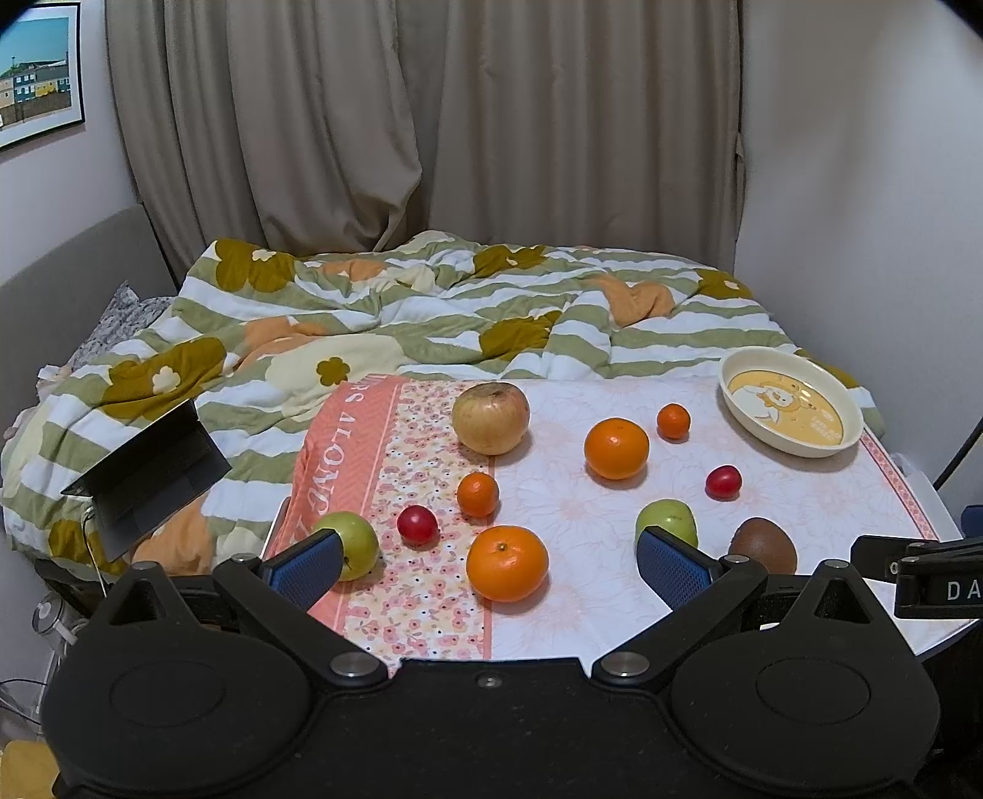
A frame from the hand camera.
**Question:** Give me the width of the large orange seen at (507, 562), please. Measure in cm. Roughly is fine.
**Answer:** ~6 centimetres

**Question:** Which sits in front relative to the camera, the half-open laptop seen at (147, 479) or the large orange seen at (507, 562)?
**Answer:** the large orange

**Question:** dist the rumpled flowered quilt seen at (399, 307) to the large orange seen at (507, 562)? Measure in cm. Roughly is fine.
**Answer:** ~88 centimetres

